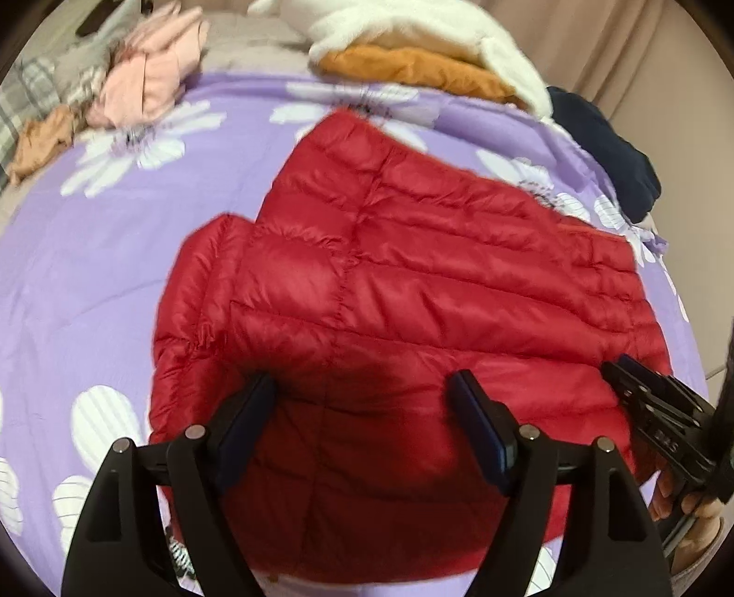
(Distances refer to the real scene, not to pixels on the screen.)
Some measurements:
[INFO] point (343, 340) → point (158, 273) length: 17.0 cm
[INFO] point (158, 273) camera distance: 17.8 cm
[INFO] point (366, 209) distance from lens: 15.2 cm
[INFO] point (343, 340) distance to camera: 11.3 cm
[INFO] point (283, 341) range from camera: 10.8 cm
